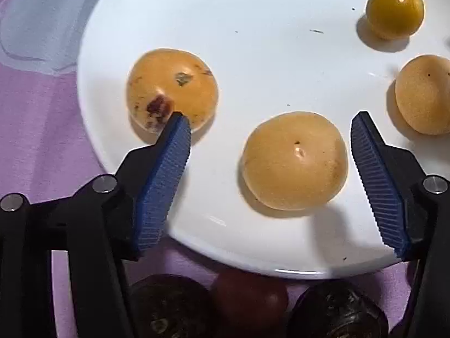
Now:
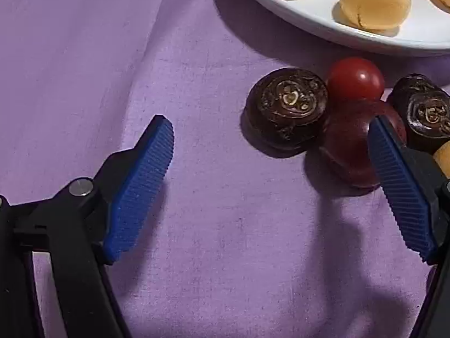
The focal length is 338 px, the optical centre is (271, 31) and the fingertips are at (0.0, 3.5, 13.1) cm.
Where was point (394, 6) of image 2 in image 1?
[315, 189]
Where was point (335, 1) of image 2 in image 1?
[240, 160]
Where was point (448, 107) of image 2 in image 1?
[370, 331]
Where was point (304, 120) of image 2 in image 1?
out of view
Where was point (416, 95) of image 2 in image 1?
[325, 325]
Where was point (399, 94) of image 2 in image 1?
[304, 315]
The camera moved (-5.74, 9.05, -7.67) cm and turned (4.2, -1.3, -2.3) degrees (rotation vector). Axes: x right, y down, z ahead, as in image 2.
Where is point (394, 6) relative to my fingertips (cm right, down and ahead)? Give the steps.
Same point in image 1: (315, 189)
Lens distortion: significant, but it mostly cancels in the depth
With the camera's turn undone = (315, 189) rotated by (-4.2, 1.3, 2.3) degrees = (318, 223)
Disparity in y = 223 − 6 = 217 px
Pixels from centre = 223 − 31 = 192 px
Depth = (focal length × move down − pixels from centre × move ahead) / disparity = (338 × 9.05 − 192 × (-7.67)) / 217 = (3058.9 − (-1472.64)) / 217 = 4531.54 / 217 = 20.9 cm
Right of the camera ≈ 8.0 cm
Down from the camera ≈ -1.6 cm
Offset = (right, down, depth) − fingertips = (8.0, -1.6, 20.9) − (0.0, 3.5, 13.1) = (8.0, -5.1, 7.8) cm
Would closing now pinch that exact spot? no
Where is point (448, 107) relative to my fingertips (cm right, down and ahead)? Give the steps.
Same point in image 1: (370, 331)
Lens distortion: too large to triangulate
Depth by eye ≈ 16.1 cm
Right of the camera ≈ 9.5 cm
Down from the camera ≈ 4.1 cm
Offset = (right, down, depth) − fingertips = (9.5, 4.1, 16.1) − (0.0, 3.5, 13.1) = (9.5, 0.6, 3.0) cm
Would closing now pinch that exact spot? no
